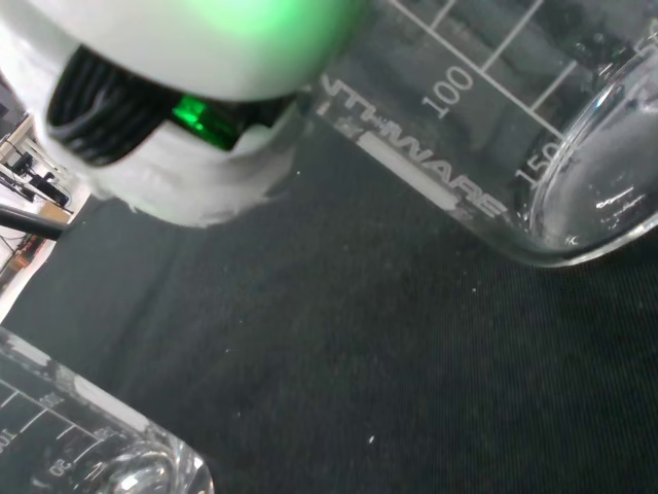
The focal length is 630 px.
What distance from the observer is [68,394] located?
0.510 feet

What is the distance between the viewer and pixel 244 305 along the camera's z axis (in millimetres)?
219

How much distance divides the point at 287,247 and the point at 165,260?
0.11 m

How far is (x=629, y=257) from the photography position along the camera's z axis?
11.9cm

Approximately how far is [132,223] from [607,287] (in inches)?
13.77

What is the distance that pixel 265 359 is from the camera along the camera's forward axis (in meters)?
0.18

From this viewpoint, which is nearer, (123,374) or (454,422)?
(454,422)

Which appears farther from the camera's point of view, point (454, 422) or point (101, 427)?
point (101, 427)

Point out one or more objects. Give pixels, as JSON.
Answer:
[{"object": "held beaker", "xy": [494, 134]}]

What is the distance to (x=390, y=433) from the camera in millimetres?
131

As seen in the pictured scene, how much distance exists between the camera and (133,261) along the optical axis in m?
0.35

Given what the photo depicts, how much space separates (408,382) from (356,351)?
0.91 inches

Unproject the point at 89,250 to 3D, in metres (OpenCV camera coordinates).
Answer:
(-0.172, 0.002, 0.450)

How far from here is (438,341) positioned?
140 millimetres

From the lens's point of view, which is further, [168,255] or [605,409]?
[168,255]

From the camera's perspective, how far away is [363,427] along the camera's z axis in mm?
138

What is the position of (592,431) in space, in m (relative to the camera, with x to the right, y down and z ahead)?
(0.042, 0.029, 0.101)
